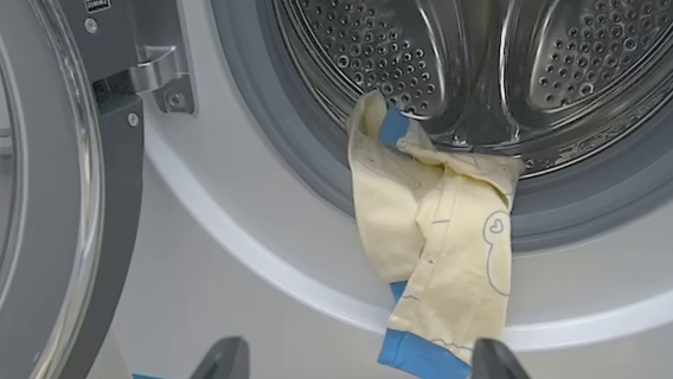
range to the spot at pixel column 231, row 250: 41.6 centimetres
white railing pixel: no white railing in this image
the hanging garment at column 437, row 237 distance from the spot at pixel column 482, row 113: 12.8 centimetres
